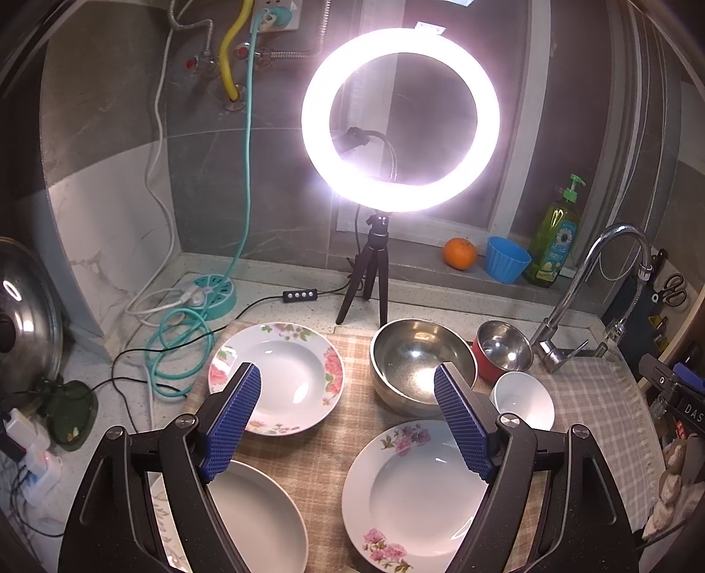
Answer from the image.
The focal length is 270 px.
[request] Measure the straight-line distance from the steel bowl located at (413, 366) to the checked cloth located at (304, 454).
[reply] ~19.1 centimeters
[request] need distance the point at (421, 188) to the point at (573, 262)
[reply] ~68.4 centimeters
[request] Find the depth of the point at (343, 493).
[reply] ~22.2 centimeters
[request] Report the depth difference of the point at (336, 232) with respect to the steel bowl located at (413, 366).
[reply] ~24.8 centimeters
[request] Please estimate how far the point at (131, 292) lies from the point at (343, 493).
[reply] ~49.2 centimeters
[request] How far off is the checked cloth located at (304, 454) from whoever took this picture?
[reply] ~27.6 centimeters
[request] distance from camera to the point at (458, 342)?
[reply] ~35.9 centimeters
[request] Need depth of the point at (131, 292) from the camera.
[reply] ~40.0 centimeters
